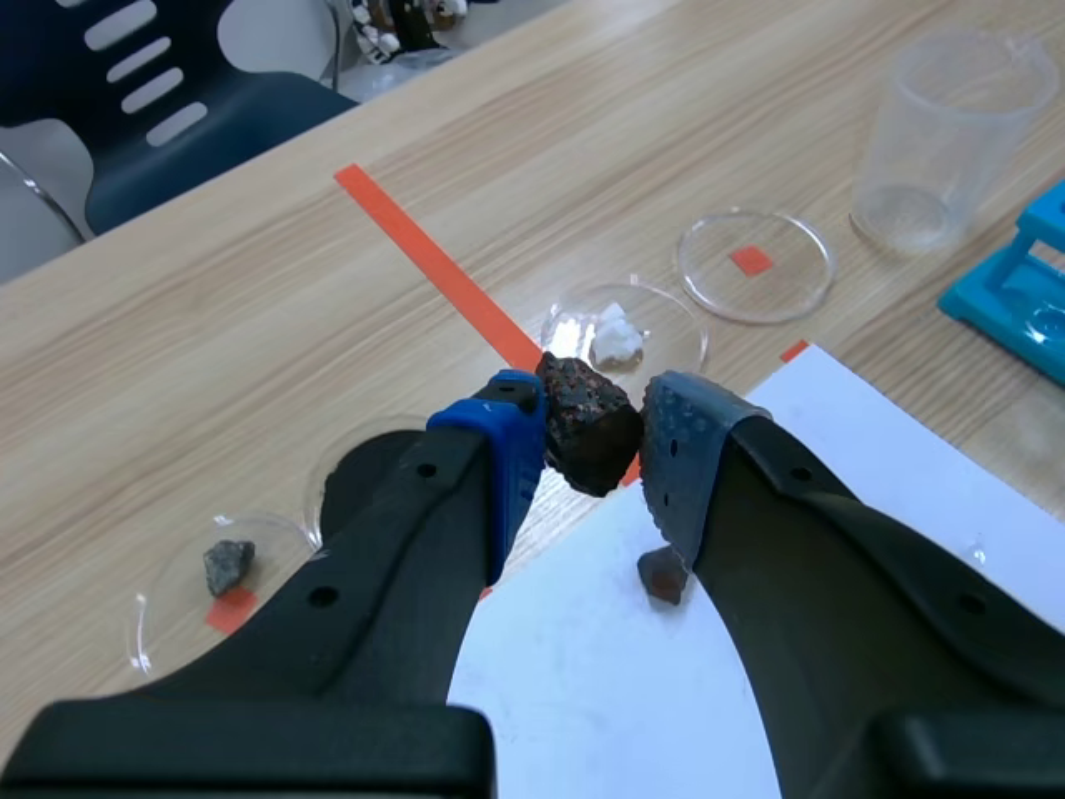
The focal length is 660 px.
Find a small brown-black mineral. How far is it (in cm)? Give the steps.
Location: (593, 423)
Opposite edges: (549, 464), (608, 381)
Size in pixels = sqrt((608 - 549)^2 + (464 - 381)^2) = 102 px
True size: about 2.4 cm
Distance = focal length * true size / size in pixels = 660 * 2.4 / 102 = 15.5 cm
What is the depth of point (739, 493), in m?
0.110
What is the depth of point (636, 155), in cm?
46.2
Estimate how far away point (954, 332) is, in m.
0.359
